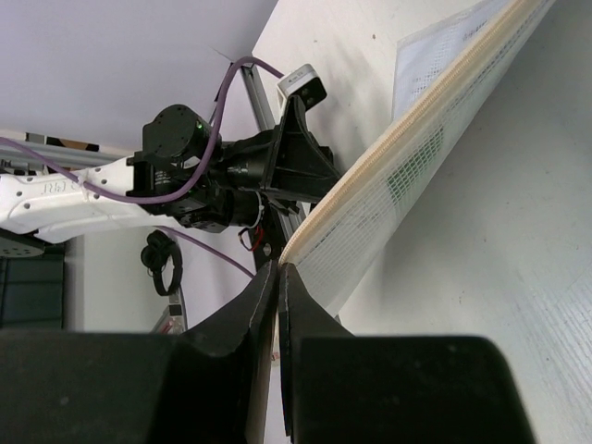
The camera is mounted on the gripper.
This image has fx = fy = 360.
Figure out the depth difference between the spot at (183, 288) and the closer desk seen at (499, 240)
Tell me briefly.
Looks like 63.4 centimeters.
Depth estimate for the spot at (198, 238), please. Answer in a sentence.
It's about 85.9 centimeters away.
depth from camera for the spot at (162, 203)
Tell me briefly.
42.1 centimeters.
How far away from the viewer does the spot at (358, 428) sit? Tell me briefly.
Approximately 2.9 centimeters.
Which has the larger depth value, the spot at (468, 265) or the spot at (565, 421)? Tell me briefly.
Probably the spot at (468, 265).
Estimate how far from the lens the spot at (536, 170) is. Answer in a sentence.
The spot at (536, 170) sits about 26.9 centimeters away.
